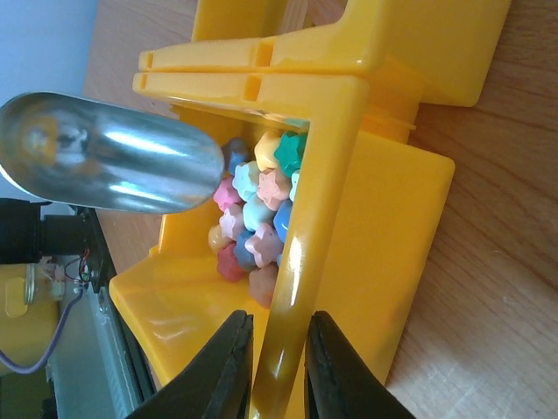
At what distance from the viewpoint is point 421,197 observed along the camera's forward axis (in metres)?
0.12

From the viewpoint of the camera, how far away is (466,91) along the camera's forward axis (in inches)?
4.54

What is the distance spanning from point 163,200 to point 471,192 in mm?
154

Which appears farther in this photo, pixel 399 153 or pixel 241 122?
pixel 241 122

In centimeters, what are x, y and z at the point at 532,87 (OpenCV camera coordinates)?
(8.2, -4.0, 11.0)

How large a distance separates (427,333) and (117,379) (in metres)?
0.41

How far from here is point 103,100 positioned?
1.774 ft

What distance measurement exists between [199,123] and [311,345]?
171 millimetres

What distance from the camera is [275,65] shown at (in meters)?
0.09

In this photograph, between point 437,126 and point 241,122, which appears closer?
point 437,126

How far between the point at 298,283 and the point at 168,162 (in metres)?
0.13

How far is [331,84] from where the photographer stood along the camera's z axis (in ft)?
0.25

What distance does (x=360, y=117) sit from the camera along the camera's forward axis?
7.5 cm

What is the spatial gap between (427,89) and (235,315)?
0.305 feet

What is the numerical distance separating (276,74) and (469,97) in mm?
71

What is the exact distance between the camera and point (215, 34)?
0.676 ft

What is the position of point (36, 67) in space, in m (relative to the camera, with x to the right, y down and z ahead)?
(-0.449, -0.264, 0.628)

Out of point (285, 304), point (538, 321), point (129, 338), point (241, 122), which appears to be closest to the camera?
point (285, 304)

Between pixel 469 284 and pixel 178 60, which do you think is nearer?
pixel 469 284

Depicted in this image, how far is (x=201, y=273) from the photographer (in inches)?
8.58

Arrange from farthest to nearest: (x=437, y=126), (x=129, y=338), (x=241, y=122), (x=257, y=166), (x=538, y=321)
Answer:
(x=129, y=338) → (x=241, y=122) → (x=257, y=166) → (x=437, y=126) → (x=538, y=321)

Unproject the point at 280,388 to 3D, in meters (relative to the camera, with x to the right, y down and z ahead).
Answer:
(0.000, 0.045, 0.085)

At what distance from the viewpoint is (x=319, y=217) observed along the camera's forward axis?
0.08 metres
